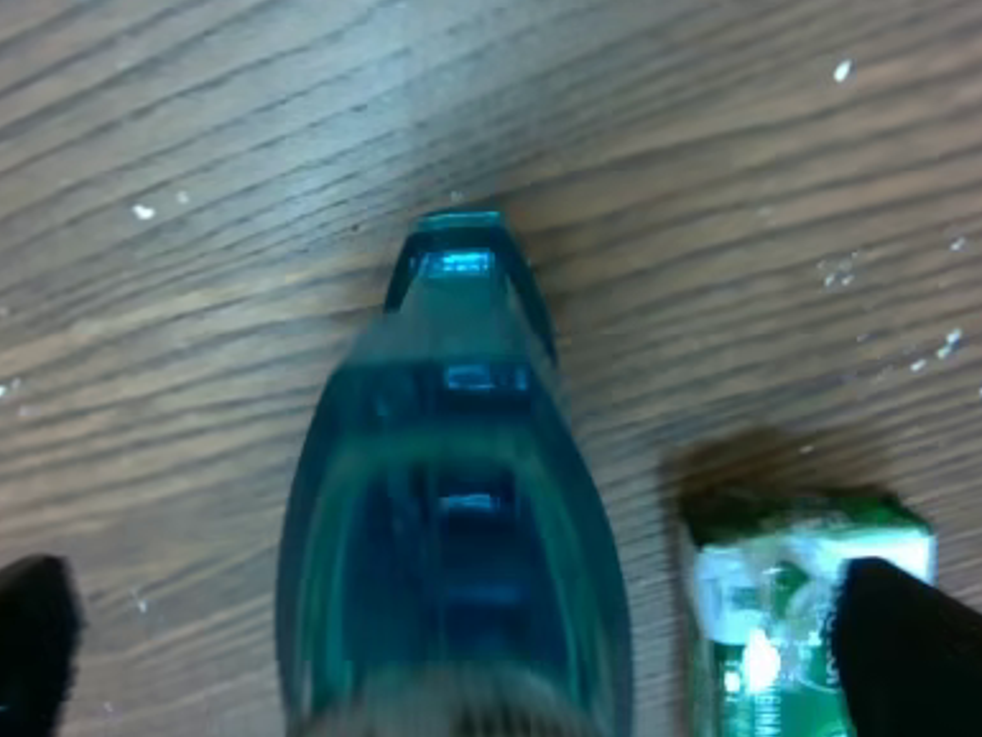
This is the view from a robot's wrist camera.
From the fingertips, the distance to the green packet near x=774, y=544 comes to 12.9 centimeters.
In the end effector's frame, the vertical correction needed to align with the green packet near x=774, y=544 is 6.2 centimeters down.
